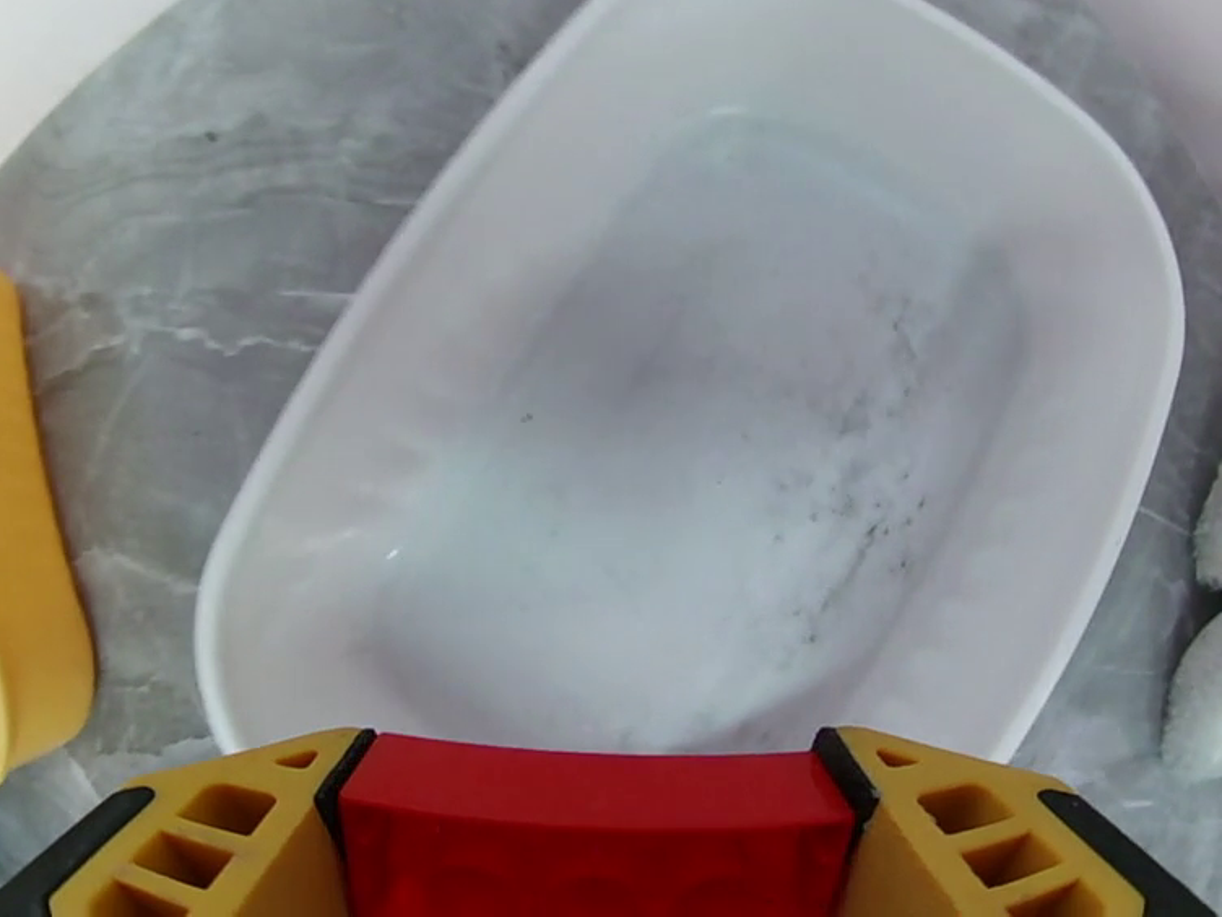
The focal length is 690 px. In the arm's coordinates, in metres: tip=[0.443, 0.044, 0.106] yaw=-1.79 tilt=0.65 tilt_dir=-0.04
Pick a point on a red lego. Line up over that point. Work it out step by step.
Red lego: pixel (597, 833)
Going straight down, the gripper lands at: (604, 767)
Offset right in the image ~ 0.002 m
Offset up in the image ~ 0.001 m
Image right, in the arm's axes = (cos(yaw), sin(yaw)) = (cos(-1.79), sin(-1.79)) = (-0.217, -0.976)
Image up, in the arm's axes = (-sin(yaw), cos(yaw)) = (0.976, -0.217)
Move = offset right * image right + offset up * image up = 0.002 * (-0.217, -0.976) + 0.001 * (0.976, -0.217) = (0.001, -0.002) m
Target = tip + move = (0.443, 0.044) + (0.001, -0.002) = (0.444, 0.042) m
Distance to move = sqrt(0.001**2 + (-0.002)**2) = 0.002 m
Lined up already (within 0.02 m)? 0.002 < 0.02, so yes
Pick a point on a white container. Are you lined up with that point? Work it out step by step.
White container: pixel (312, 451)
Going straight down, the gripper lands at: (604, 767)
Offset right in the image ~ -0.065 m
Offset up in the image ~ 0.051 m
Image right, in the arm's axes = (cos(yaw), sin(yaw)) = (cos(-1.79), sin(-1.79)) = (-0.217, -0.976)
Image up, in the arm's axes = (-sin(yaw), cos(yaw)) = (0.976, -0.217)
Move = offset right * image right + offset up * image up = -0.065 * (-0.217, -0.976) + 0.051 * (0.976, -0.217) = (0.064, 0.052) m
Target = tip + move = (0.443, 0.044) + (0.064, 0.052) = (0.507, 0.096) m
Distance to move = sqrt(0.064**2 + 0.052**2) = 0.082 m
Lined up (within 0.02 m)? 0.082 >= 0.02, so no
